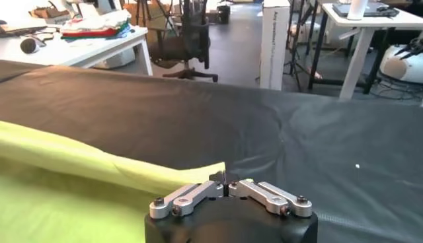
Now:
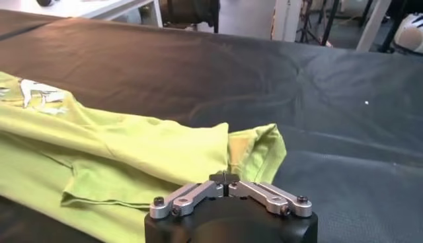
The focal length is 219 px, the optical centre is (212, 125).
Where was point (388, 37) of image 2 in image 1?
[374, 67]
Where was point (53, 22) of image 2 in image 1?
[32, 70]
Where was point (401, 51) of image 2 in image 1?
[387, 79]
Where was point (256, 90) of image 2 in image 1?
[234, 152]
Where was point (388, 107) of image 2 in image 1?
[381, 170]
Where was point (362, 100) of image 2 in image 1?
[351, 161]
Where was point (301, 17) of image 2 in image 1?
[289, 50]
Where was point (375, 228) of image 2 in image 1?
out of view
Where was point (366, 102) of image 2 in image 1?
[356, 165]
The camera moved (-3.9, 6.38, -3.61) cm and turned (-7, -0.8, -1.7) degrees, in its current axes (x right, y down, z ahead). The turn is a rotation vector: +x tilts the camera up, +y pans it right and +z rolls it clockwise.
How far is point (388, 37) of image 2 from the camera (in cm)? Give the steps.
Same point in image 1: (374, 67)
Lens distortion: small
With the camera's turn undone = (374, 67) rotated by (7, 0.8, 1.7) degrees = (388, 42)
Shift in y = 42 - 37 = 5 px, too small to triangulate
Depth: about 182.9 cm
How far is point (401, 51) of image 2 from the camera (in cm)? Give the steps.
Same point in image 1: (387, 79)
Lens distortion: small
With the camera's turn undone = (387, 79) rotated by (7, 0.8, 1.7) degrees = (400, 55)
Shift in y = 55 - 51 = 4 px, too small to triangulate
Depth: about 213.5 cm
